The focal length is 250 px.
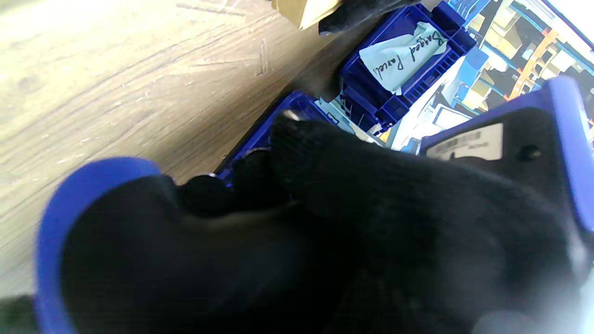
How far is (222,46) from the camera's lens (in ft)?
0.61

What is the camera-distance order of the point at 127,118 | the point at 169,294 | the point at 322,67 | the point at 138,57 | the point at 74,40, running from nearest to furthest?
the point at 169,294 < the point at 74,40 < the point at 138,57 < the point at 127,118 < the point at 322,67

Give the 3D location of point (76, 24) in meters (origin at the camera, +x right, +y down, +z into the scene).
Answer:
(-0.095, -0.059, 0.105)

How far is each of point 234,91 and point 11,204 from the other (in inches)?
6.89

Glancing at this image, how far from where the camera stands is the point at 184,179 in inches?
12.58

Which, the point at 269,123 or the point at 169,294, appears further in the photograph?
the point at 269,123

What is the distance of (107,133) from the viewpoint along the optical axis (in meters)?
0.16

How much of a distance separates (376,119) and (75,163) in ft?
1.31

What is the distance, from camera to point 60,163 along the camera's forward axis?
0.15 metres

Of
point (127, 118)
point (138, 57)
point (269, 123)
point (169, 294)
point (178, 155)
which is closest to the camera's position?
point (169, 294)

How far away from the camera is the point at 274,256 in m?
0.07

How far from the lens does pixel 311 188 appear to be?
0.08 m

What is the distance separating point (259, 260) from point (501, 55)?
1134 millimetres

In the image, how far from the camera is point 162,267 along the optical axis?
61 millimetres

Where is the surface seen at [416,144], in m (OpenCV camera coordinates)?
(0.313, -0.053, 0.691)

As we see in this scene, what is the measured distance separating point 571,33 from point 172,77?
1.34m

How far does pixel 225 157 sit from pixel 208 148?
0.221 feet

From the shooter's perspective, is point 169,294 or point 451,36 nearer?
point 169,294

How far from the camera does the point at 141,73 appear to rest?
0.15m

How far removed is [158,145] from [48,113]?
3.74 inches

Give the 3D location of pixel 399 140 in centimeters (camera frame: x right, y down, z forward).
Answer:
(26.7, -6.3, 68.8)

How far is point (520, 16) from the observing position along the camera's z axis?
35.31 inches

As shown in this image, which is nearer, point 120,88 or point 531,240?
point 531,240
